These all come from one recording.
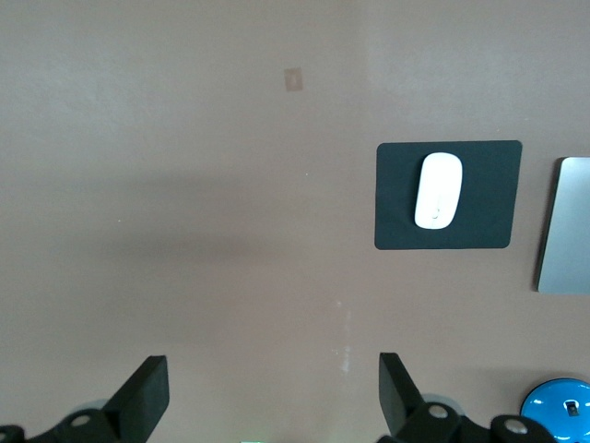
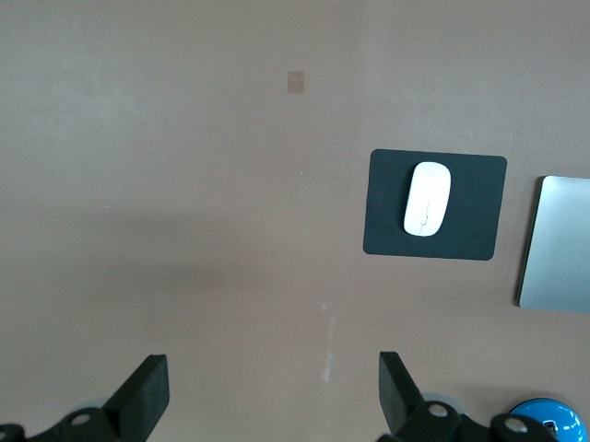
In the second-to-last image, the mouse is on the right.
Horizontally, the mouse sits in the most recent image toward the right.
